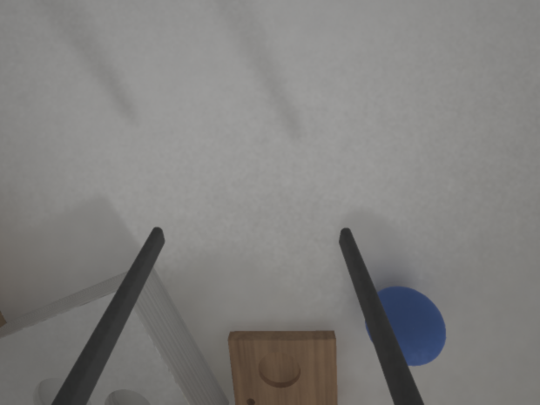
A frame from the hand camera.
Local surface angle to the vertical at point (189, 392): 0°
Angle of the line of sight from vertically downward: 14°
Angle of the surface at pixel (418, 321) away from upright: 51°
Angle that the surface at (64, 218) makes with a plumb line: 90°
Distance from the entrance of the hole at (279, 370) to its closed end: 0.004 metres
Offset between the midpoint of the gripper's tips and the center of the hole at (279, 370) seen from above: 0.105 metres
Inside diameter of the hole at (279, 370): 0.028 metres
